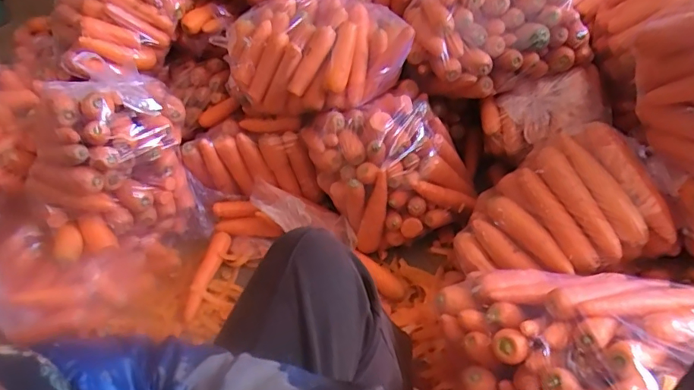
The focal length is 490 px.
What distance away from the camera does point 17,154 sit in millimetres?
1030

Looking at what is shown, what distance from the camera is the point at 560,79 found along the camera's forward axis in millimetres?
1087

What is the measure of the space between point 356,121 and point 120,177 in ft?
1.641

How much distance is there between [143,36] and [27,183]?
1.460 ft

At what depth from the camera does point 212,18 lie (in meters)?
1.304

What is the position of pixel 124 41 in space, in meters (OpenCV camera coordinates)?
(-0.538, -0.371, 1.188)

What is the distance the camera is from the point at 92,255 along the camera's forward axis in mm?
1079

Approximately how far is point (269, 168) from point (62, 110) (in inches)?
18.18

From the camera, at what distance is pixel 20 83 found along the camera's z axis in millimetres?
1147

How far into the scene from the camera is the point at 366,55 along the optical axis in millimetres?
1063

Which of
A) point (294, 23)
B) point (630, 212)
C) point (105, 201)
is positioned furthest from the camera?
point (294, 23)

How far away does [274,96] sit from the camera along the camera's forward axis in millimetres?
1120

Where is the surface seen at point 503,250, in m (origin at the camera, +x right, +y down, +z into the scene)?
(0.307, 0.109, 0.964)

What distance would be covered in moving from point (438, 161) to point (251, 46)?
48.7 cm

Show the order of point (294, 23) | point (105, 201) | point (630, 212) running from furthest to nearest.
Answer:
1. point (294, 23)
2. point (105, 201)
3. point (630, 212)

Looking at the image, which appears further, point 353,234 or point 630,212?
point 353,234

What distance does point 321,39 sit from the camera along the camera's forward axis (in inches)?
42.09

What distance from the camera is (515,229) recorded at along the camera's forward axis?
0.951 meters

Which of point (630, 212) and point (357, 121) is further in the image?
point (357, 121)

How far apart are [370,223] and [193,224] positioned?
1.513 feet

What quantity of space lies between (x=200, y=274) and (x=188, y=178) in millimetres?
233

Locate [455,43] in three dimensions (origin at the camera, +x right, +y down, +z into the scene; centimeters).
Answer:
(22.4, -31.2, 101.3)

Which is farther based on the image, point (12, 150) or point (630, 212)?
point (12, 150)
